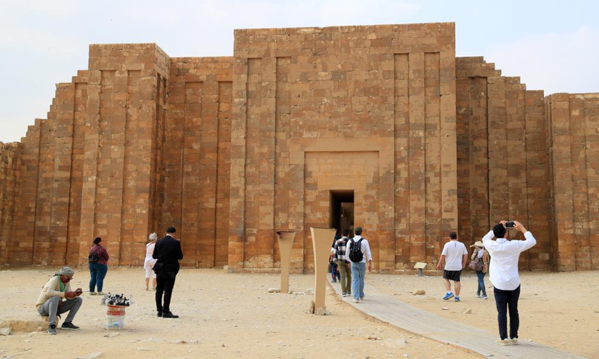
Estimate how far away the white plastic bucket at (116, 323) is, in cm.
903.1
